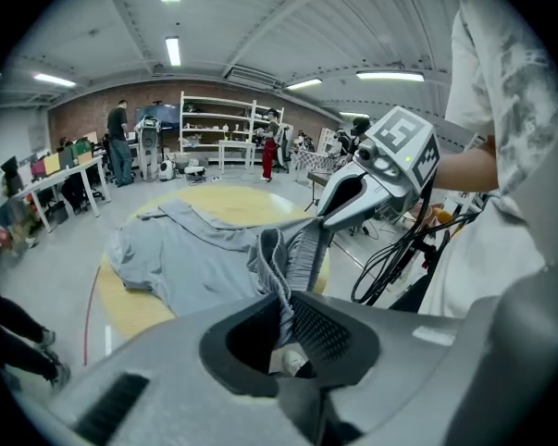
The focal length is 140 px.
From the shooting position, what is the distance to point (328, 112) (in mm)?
5018

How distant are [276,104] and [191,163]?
361.7 centimetres

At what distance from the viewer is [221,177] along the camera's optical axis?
3.007 metres

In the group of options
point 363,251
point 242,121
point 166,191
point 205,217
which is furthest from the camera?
point 242,121

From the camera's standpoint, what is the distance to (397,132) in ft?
0.402

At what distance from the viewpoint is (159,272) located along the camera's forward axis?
208 millimetres

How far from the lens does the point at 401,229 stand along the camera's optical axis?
2324 mm

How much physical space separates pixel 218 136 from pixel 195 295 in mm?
4866

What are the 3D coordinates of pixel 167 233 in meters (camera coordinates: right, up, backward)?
(-0.268, -0.025, -0.288)

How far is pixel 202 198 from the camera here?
17.85 inches

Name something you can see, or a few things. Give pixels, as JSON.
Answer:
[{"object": "waistband", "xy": [290, 261]}]

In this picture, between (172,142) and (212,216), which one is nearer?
(212,216)

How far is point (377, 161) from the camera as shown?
15.2 centimetres

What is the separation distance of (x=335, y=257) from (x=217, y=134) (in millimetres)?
4601

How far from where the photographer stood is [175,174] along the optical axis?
2636mm

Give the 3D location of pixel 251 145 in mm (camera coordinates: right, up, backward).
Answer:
(-731, 2026, -3382)

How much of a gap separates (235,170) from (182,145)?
5.518 feet

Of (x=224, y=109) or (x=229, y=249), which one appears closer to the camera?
(x=229, y=249)
